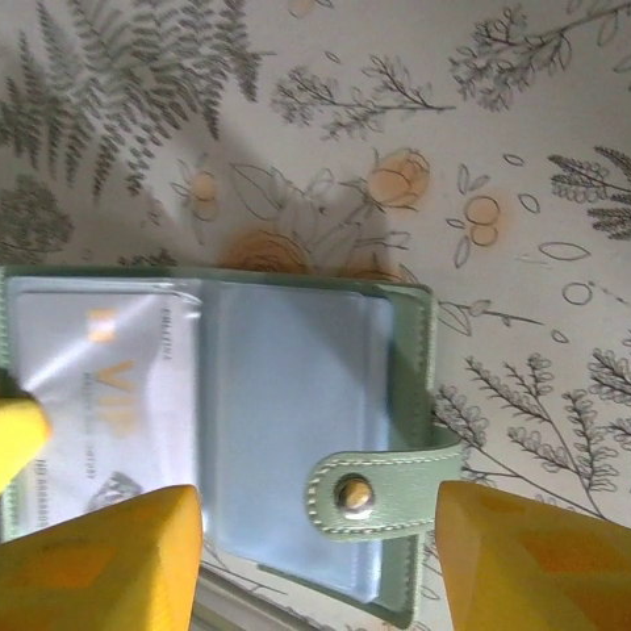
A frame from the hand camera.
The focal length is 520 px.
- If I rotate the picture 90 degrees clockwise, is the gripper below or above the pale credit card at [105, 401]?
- below
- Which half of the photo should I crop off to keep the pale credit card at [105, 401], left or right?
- right
